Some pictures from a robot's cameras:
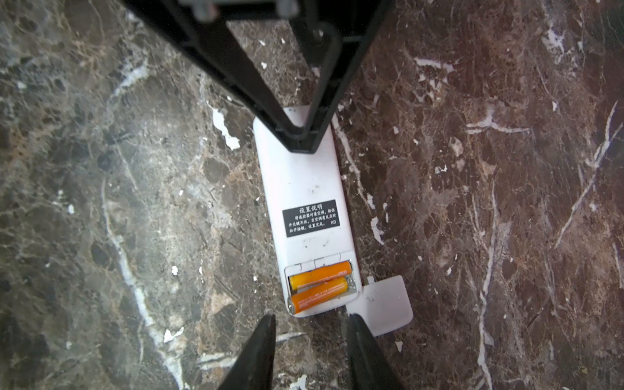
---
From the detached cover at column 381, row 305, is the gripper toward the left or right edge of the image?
left
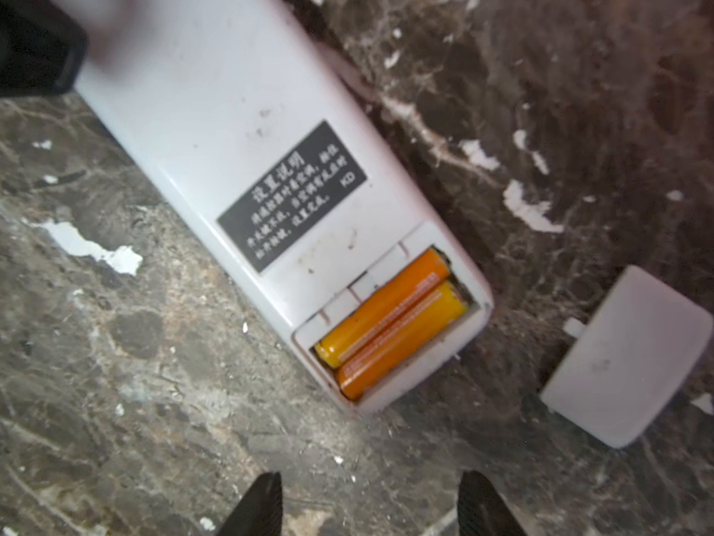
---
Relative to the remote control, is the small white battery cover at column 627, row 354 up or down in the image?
down
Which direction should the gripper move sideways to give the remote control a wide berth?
right
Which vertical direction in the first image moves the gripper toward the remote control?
up
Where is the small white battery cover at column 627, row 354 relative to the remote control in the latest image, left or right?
right
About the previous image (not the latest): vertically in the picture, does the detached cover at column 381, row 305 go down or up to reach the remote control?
up
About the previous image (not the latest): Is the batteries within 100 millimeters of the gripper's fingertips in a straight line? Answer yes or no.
Yes
